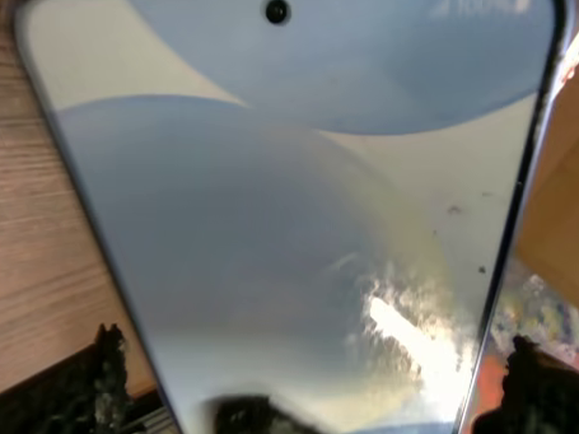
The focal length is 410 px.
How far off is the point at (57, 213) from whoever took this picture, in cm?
21.0
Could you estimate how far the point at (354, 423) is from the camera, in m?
0.097
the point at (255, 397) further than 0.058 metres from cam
Yes.
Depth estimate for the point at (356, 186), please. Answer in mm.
62
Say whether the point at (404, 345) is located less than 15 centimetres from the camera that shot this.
Yes.
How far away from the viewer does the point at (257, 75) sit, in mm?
55
